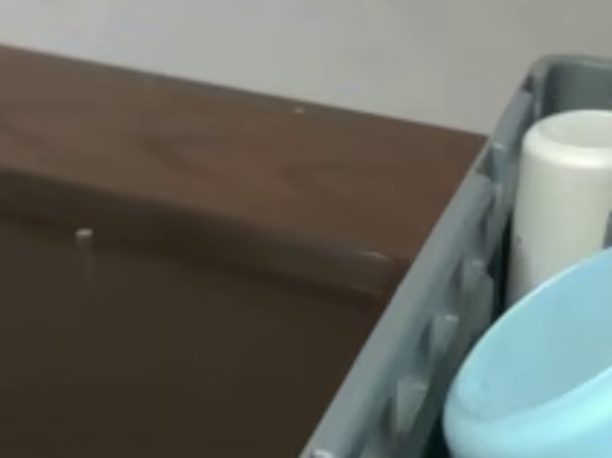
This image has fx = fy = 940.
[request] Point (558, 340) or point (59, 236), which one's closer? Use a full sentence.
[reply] For point (59, 236) versus point (558, 340), closer to the camera is point (558, 340).
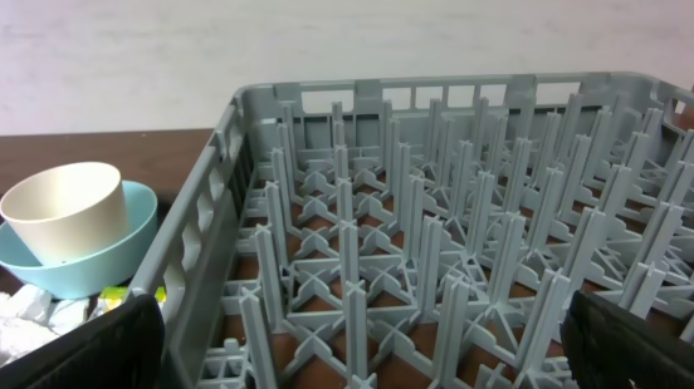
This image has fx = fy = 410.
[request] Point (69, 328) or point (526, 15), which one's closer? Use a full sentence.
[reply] For point (526, 15) versus point (69, 328), closer to the camera is point (69, 328).
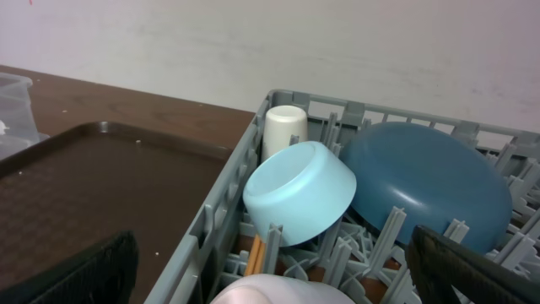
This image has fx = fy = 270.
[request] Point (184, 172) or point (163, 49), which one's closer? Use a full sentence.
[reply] For point (163, 49) versus point (184, 172), closer to the camera is point (184, 172).
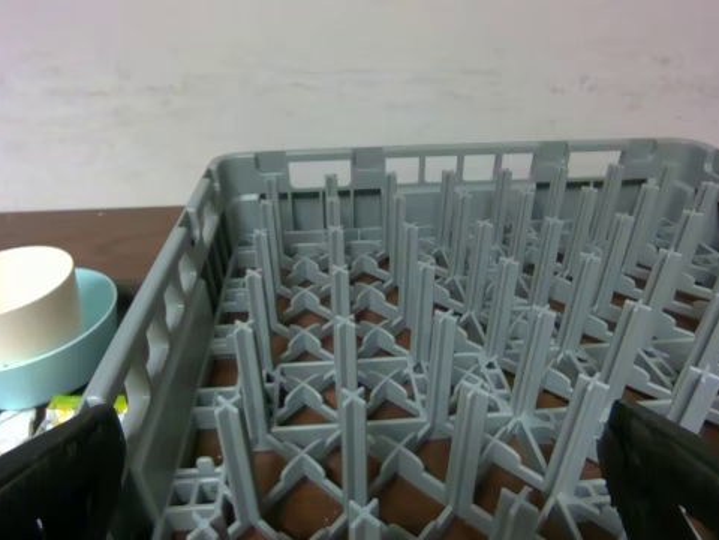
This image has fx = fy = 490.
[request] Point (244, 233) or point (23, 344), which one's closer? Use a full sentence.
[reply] For point (23, 344) versus point (244, 233), closer to the camera is point (23, 344).
